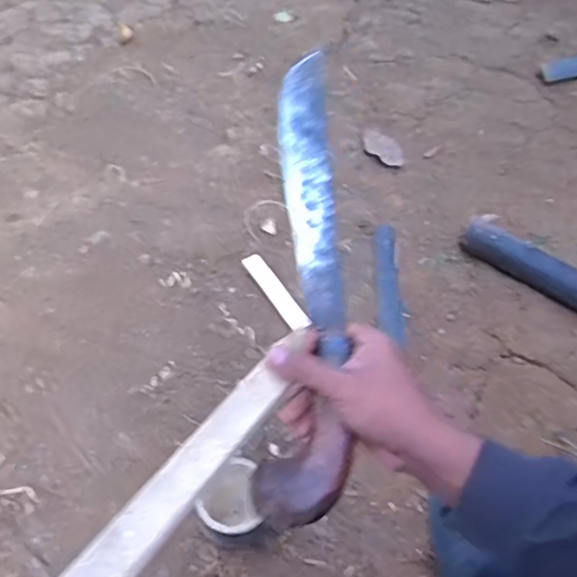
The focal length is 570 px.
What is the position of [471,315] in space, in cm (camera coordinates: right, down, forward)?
(28.9, 4.2, 90.6)

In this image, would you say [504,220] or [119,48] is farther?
[119,48]

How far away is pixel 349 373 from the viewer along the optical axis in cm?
40.1

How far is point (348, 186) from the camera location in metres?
1.062

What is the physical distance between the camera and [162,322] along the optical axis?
2.946 ft

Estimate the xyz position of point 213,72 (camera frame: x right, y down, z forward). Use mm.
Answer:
(-162, -465, 1235)

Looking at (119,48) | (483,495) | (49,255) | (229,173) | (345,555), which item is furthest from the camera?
(119,48)

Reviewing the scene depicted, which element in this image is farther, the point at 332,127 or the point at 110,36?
the point at 110,36

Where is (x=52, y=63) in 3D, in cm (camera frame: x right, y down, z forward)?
(-50.6, -48.4, 123.4)

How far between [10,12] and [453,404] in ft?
4.471

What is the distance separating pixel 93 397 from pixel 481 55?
1.021 meters

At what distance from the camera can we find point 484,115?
3.747 feet

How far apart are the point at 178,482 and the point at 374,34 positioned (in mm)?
1147

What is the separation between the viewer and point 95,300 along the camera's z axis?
91.3 cm

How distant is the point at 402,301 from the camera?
2.981 feet

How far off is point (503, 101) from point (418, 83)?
17.6 cm

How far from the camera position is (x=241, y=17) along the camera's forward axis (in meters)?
1.353

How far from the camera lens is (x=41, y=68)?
4.008ft

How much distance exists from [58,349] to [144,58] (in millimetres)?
714

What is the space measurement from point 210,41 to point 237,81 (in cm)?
18.1

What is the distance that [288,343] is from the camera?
42.2 centimetres

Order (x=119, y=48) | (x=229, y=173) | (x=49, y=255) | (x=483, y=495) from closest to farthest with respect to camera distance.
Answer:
(x=483, y=495) < (x=49, y=255) < (x=229, y=173) < (x=119, y=48)

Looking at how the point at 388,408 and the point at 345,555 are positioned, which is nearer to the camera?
the point at 388,408
